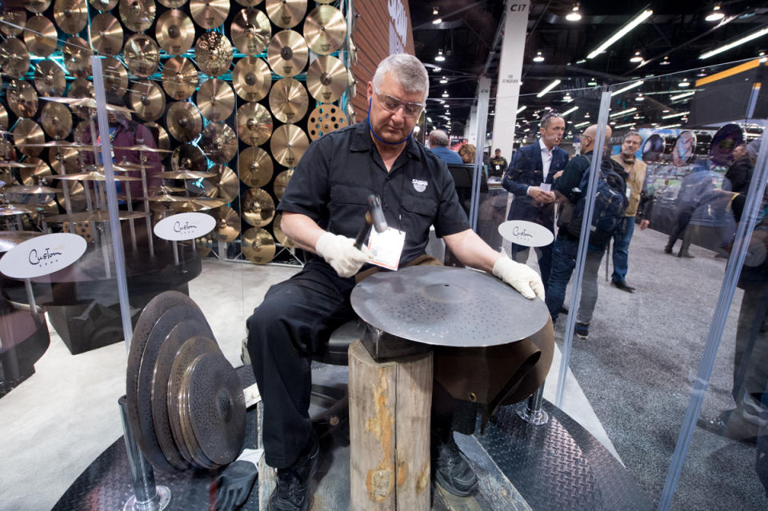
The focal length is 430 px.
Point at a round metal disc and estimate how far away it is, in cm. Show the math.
Position in the image: (447, 306)
Edge pixels: (351, 297), (548, 317)
Size in the image = √((548 − 351)² + (317 − 297)²) = 198 px
Real size ≈ 50.7 cm
Depth = focal length × real size ÷ size in the image = 430 × 50.7 ÷ 198 = 110.1 cm
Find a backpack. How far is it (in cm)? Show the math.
Position in the image: (602, 204)
Edge pixels: (590, 244), (612, 160)
Size in the image = √((612 − 590)² + (244 − 160)²) = 87 px
Real size ≈ 39.6 cm
Depth = focal length × real size ÷ size in the image = 430 × 39.6 ÷ 87 = 195.7 cm
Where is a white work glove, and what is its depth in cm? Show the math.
Position in the image: (342, 253)
Edge pixels: (318, 239), (362, 265)
Size in the image = √((362 − 318)² + (265 − 239)²) = 51 px
Real size ≈ 14.6 cm
Depth = focal length × real size ÷ size in the image = 430 × 14.6 ÷ 51 = 123.1 cm
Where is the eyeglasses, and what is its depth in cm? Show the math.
Position in the image: (398, 104)
Edge pixels: (374, 91), (421, 112)
Size in the image = √((421 − 374)² + (112 − 91)²) = 51 px
Real size ≈ 16.8 cm
Depth = focal length × real size ÷ size in the image = 430 × 16.8 ÷ 51 = 141.6 cm
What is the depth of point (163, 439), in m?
1.193
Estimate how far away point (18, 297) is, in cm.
136.9
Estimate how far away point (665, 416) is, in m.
2.030
